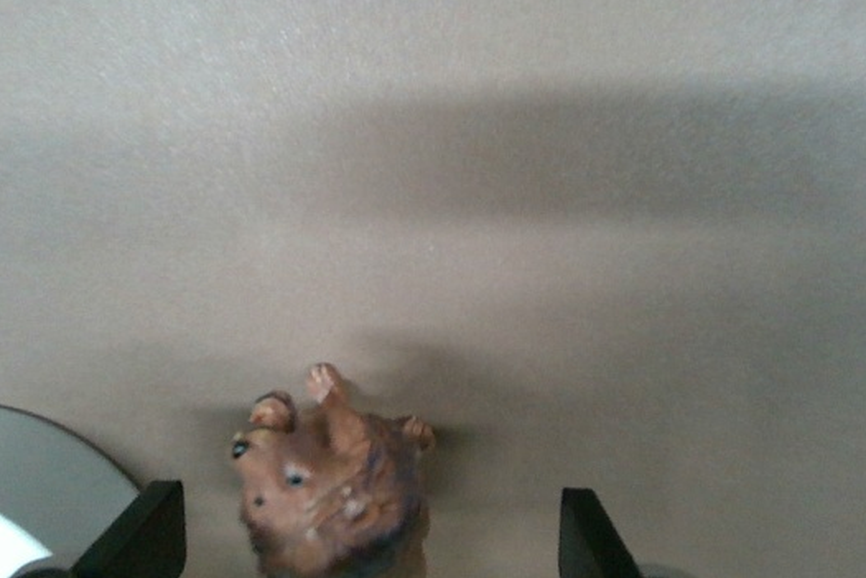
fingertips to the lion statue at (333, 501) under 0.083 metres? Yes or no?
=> yes
